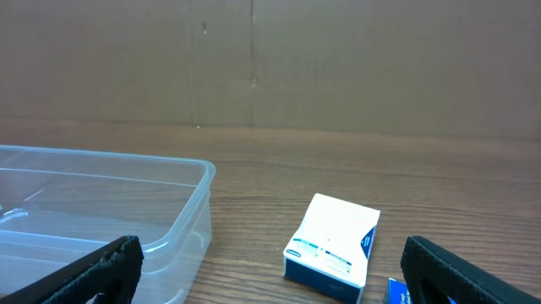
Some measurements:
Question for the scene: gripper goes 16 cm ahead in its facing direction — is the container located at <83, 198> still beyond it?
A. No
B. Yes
B.
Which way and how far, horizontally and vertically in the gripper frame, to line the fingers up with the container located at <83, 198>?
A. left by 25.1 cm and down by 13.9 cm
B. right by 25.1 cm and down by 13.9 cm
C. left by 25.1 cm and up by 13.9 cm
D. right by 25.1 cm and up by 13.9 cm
A.
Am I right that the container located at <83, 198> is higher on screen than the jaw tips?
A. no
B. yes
B.
